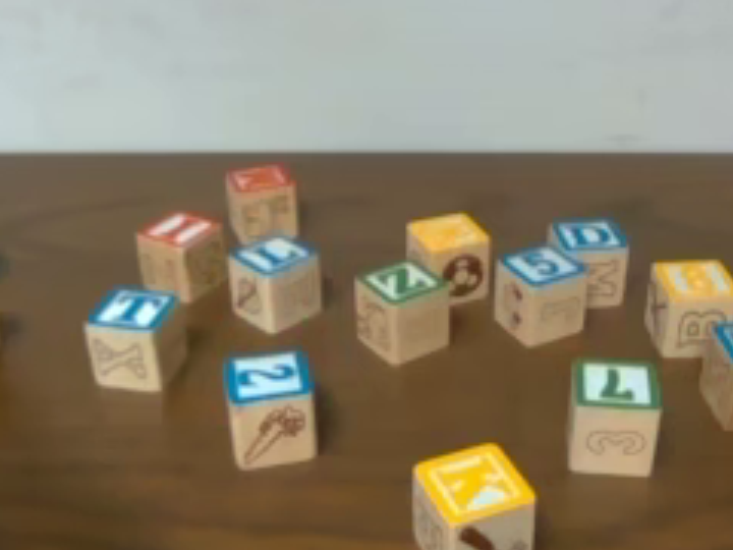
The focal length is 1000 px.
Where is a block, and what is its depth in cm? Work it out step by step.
Pixel: (471, 487)
Opposite edges: (418, 532), (535, 499)
Apparent size = sqrt((535 - 418)**2 + (532 - 499)**2) = 122 px
Real size ~ 4.0 cm
Depth = focal length * real size / apparent size = 1000 * 4.0 / 122 = 32.8 cm
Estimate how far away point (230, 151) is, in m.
0.619
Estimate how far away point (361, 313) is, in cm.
42.7
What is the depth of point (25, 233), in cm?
52.9
